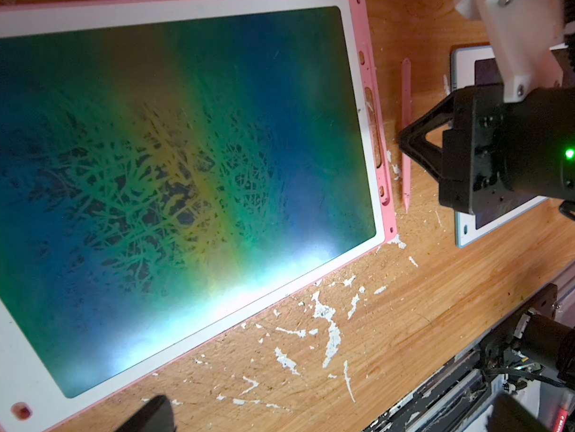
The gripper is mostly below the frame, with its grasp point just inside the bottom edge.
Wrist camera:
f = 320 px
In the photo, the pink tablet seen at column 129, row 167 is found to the left of the gripper.
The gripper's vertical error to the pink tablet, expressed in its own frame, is thirty-nine millimetres up.
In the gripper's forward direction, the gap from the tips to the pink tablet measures one hundred ten millimetres.
